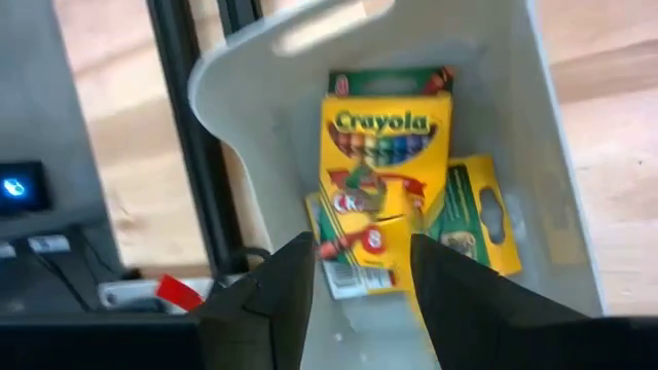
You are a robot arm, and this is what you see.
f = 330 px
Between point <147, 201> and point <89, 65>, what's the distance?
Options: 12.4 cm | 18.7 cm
12.4 cm
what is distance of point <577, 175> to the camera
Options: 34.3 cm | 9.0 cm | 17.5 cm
17.5 cm
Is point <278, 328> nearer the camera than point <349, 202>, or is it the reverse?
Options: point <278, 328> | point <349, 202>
point <278, 328>
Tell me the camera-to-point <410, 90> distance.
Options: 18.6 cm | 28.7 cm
18.6 cm
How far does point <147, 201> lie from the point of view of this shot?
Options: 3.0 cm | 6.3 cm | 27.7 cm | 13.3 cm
27.7 cm
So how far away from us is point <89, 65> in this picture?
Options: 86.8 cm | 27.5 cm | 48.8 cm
27.5 cm
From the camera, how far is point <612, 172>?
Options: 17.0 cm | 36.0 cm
17.0 cm
